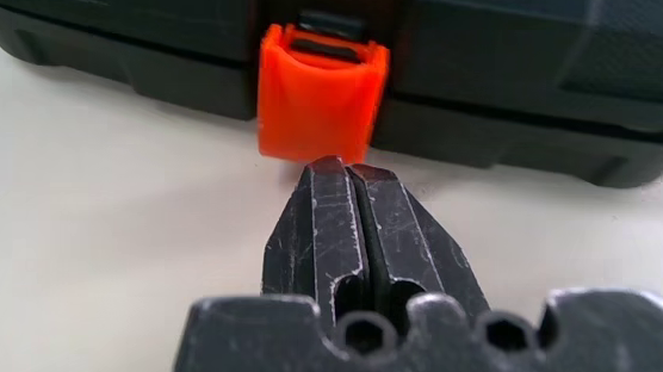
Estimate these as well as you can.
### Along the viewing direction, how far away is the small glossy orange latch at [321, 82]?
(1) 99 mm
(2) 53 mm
1

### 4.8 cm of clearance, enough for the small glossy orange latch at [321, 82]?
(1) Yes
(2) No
1

